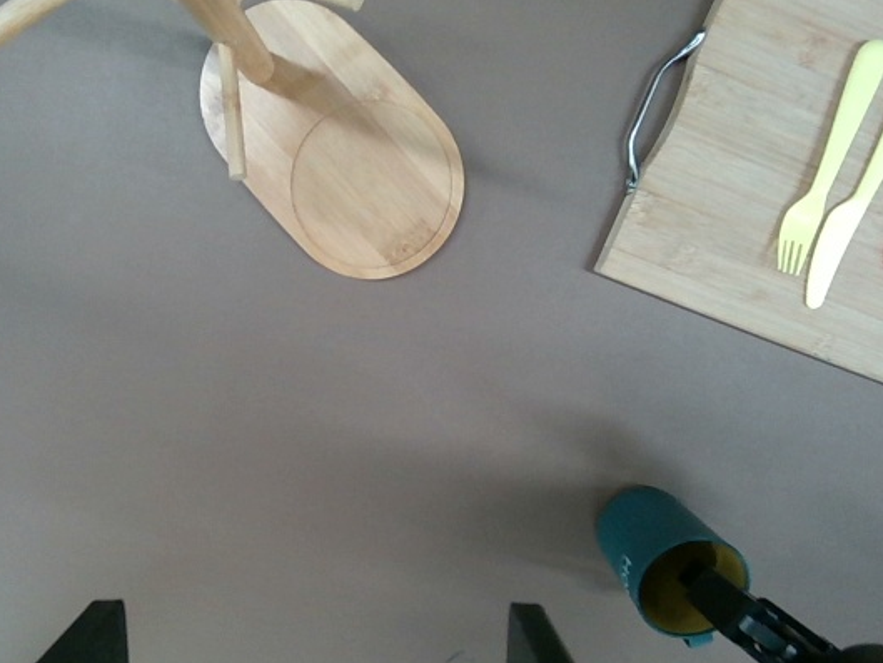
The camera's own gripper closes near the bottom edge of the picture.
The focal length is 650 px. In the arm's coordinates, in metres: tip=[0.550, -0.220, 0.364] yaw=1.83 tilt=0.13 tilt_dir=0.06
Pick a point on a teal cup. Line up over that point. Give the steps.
Teal cup: pixel (650, 538)
Going straight down, the gripper lands at: (356, 371)
Gap right in the picture: about 0.216 m
Gap up in the picture: about -0.115 m
Picture right, in the arm's axes = (cos(yaw), sin(yaw)) = (cos(1.83), sin(1.83)) = (-0.256, 0.967)
Picture up, in the arm's axes = (-sin(yaw), cos(yaw)) = (-0.967, -0.256)
Move = gap right * picture right + gap up * picture up = 0.216 * (-0.256, 0.967) + (-0.115) * (-0.967, -0.256) = (0.056, 0.238) m
Target = tip + move = (0.550, -0.220) + (0.056, 0.238) = (0.606, 0.018) m
Length of the move = sqrt(0.056^2 + 0.238^2) = 0.244 m
Lined up before the move (within 0.02 m)? 0.244 >= 0.02, so no
